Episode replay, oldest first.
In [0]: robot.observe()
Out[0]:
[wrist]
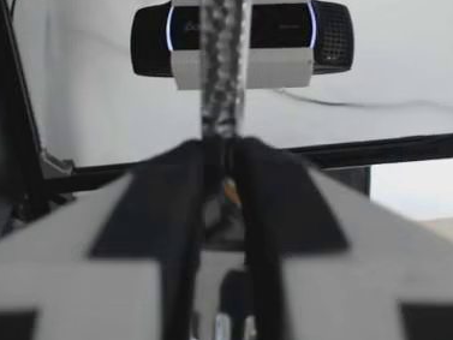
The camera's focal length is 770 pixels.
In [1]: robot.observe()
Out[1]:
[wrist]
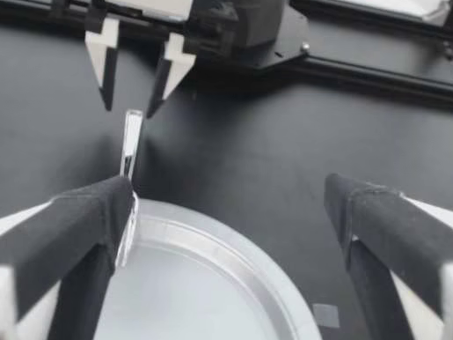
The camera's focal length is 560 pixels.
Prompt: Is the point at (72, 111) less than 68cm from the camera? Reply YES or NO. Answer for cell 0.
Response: NO

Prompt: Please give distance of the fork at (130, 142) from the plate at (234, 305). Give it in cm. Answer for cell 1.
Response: ~17.8cm

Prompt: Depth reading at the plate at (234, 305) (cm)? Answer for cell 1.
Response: Close to 38.9cm.

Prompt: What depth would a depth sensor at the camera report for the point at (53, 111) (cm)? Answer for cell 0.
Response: Looks like 88.1cm.

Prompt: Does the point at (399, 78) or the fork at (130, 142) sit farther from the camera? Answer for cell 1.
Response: It's the point at (399, 78).

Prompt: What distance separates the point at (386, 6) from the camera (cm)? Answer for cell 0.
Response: The depth is 83.8cm.

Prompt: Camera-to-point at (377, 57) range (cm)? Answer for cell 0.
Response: About 84.5cm from the camera.

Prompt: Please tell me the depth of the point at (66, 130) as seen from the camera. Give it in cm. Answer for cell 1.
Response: Close to 49.5cm.

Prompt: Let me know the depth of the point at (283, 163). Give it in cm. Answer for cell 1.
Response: Approximately 51.2cm.

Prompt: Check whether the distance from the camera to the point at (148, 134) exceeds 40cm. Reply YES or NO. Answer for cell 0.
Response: YES

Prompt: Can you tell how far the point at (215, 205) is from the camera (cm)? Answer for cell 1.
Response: Close to 45.9cm.

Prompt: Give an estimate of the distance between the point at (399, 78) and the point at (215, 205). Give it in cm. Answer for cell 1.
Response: It's about 30.3cm.

